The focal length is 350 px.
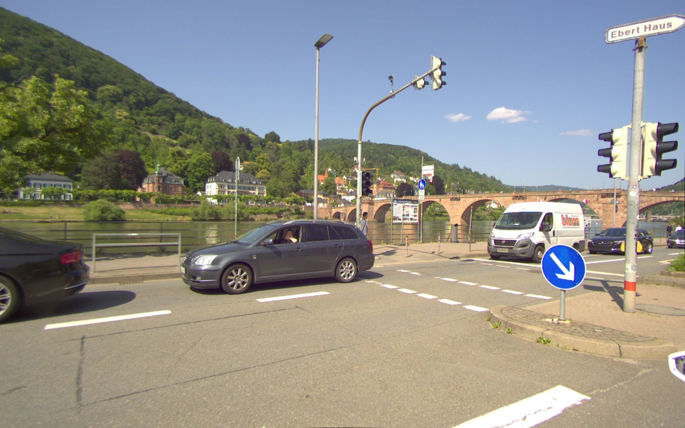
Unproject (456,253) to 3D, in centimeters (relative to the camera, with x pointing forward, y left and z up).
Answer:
(1544, -489, -154)

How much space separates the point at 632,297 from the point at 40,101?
1478 centimetres

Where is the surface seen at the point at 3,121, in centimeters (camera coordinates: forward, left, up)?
(900, 874, 234)

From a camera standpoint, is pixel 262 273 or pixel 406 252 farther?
pixel 406 252

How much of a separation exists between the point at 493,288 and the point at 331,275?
384 cm

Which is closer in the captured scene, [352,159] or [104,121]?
[104,121]

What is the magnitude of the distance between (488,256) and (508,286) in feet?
23.1

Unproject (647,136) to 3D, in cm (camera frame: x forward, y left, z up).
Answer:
(582, -501, 127)

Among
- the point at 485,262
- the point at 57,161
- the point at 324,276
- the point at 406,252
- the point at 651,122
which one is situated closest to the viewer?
the point at 651,122

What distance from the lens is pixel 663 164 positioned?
580cm

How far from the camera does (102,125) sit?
10557 mm

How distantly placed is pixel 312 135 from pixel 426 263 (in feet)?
18.8

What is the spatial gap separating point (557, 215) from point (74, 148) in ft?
58.5

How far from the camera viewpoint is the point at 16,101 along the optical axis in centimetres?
926

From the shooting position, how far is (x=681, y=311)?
585cm

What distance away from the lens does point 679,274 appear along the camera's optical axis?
8830 mm

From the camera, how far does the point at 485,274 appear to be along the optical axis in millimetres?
9772

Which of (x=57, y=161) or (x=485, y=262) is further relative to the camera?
(x=485, y=262)

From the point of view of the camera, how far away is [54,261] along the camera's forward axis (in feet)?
17.7

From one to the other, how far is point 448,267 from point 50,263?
31.9 feet

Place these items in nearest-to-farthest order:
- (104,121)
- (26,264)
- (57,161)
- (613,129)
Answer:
1. (26,264)
2. (613,129)
3. (57,161)
4. (104,121)

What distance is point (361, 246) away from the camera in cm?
888

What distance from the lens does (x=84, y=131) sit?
10420 mm
